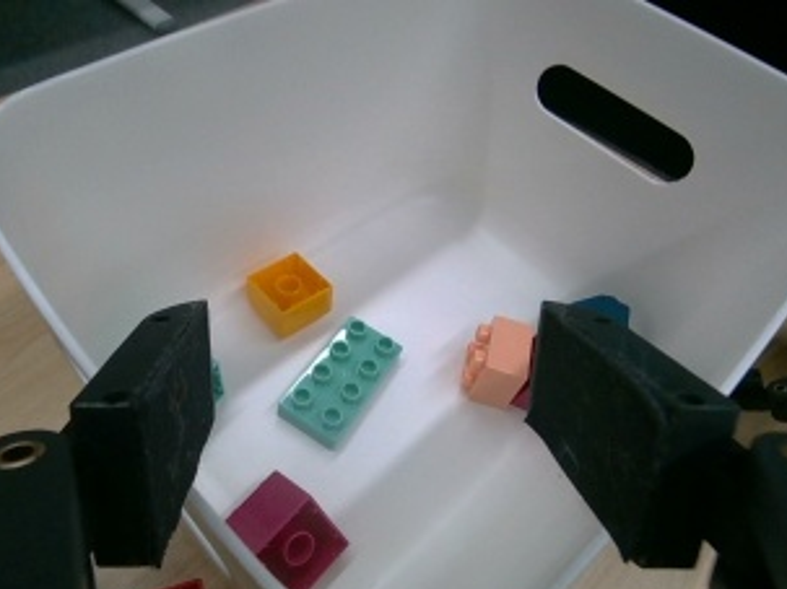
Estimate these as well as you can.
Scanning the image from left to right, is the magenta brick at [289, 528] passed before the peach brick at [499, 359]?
Yes
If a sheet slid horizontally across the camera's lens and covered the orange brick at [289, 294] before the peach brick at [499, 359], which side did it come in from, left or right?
Left
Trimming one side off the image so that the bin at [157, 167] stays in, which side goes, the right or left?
Right
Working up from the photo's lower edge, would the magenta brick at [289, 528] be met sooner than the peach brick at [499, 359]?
Yes
